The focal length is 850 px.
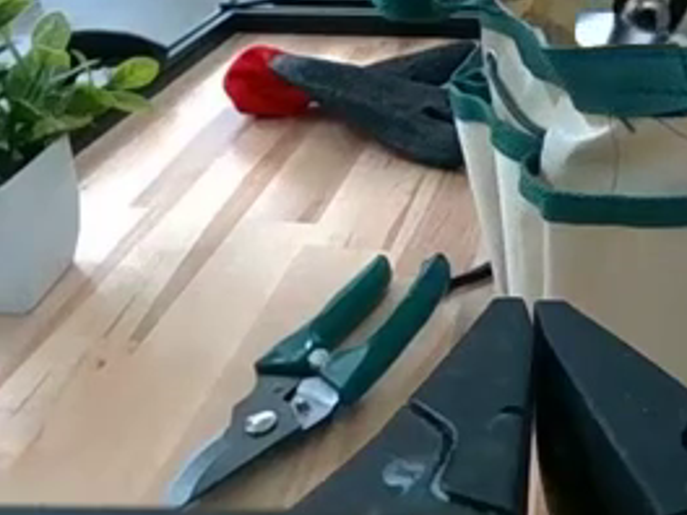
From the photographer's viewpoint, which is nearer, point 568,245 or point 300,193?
point 568,245

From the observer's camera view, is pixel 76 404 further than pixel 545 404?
Yes

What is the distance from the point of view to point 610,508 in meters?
0.069

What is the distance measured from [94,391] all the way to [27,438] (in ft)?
0.101

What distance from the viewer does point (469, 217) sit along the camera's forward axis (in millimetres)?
458

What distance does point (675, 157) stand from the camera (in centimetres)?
22.4

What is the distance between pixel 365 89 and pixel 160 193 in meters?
0.155

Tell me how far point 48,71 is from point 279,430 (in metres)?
0.198

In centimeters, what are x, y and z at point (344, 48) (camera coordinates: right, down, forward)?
(0.2, -18.4, 73.7)

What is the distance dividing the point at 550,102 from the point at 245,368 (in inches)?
7.32

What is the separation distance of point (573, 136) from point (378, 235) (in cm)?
22.5

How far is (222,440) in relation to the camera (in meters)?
0.315

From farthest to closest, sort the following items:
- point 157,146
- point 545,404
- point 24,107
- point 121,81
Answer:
1. point 157,146
2. point 121,81
3. point 24,107
4. point 545,404

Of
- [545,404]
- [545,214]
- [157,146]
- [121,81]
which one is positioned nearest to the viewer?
[545,404]

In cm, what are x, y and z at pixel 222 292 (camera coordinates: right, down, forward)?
(-5.6, 1.6, 41.7)

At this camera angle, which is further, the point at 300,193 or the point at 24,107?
the point at 300,193

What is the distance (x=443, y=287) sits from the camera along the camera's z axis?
0.386m

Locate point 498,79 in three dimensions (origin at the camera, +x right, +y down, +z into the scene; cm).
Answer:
(4.8, -5.5, 25.5)

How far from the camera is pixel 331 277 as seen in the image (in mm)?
421

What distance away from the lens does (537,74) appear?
23.7 centimetres

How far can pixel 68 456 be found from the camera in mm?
332

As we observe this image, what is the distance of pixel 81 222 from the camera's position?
1.625 feet

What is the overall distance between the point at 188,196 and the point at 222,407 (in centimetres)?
19.4
